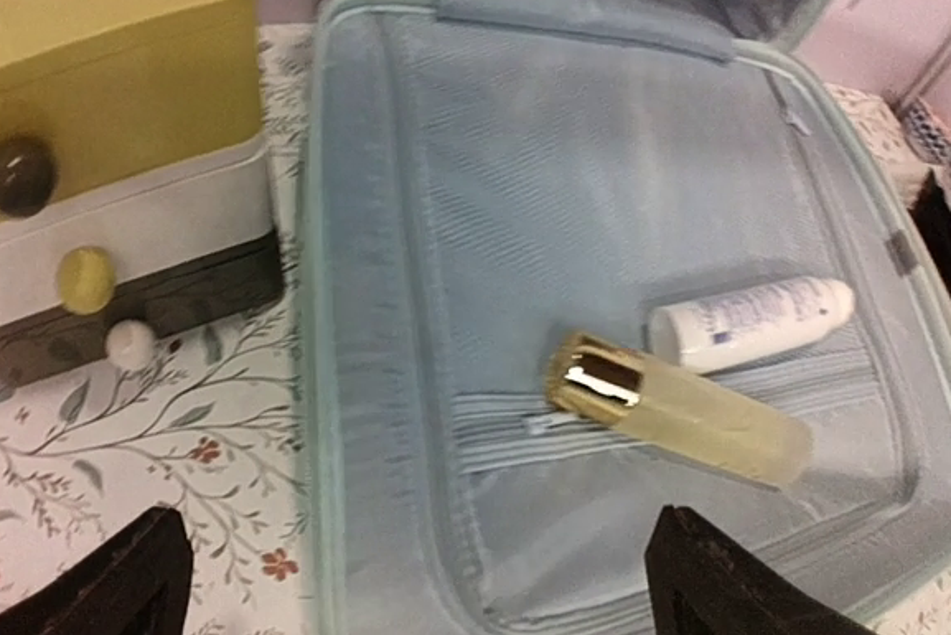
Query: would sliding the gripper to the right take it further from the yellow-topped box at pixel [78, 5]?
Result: Yes
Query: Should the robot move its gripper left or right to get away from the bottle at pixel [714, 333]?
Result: Left
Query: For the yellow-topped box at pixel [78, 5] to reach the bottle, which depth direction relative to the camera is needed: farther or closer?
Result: Farther
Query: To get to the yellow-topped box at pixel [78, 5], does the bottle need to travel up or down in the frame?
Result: Up
